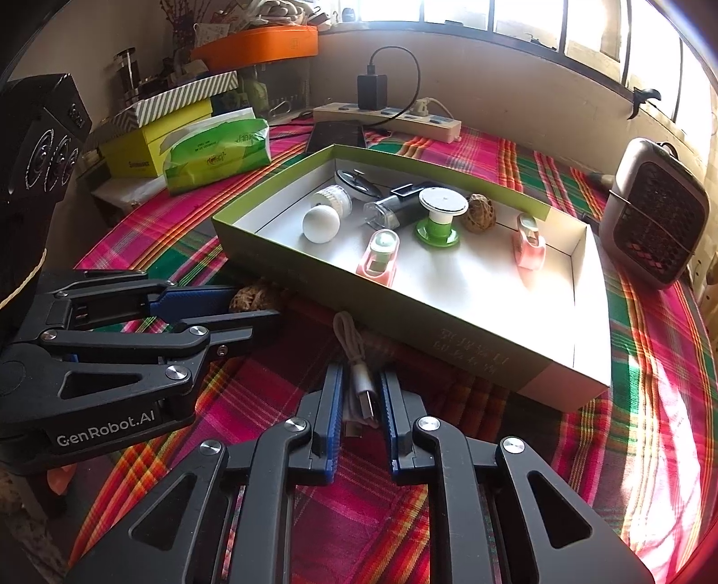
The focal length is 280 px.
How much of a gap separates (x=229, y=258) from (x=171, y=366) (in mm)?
126

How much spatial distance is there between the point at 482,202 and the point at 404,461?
0.180m

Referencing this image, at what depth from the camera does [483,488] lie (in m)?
0.061

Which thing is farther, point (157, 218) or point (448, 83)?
point (448, 83)

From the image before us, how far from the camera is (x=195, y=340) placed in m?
0.084

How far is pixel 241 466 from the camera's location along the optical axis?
0.201 feet

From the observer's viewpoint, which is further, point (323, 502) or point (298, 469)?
point (323, 502)

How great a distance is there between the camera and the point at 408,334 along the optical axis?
13.0cm

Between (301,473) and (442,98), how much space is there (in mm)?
602

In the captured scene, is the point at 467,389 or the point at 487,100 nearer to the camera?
the point at 467,389

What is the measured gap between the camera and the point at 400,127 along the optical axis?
14.63 inches

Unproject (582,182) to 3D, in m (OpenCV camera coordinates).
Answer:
(0.374, -0.188, 0.324)

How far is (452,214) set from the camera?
164 mm

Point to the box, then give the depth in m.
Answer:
(580, 287), 0.150 m

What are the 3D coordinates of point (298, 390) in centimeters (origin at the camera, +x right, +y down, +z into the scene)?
(-2.9, 4.6, 12.4)

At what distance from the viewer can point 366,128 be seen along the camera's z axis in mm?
389

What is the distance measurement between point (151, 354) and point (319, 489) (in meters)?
0.084

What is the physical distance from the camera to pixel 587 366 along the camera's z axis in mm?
106
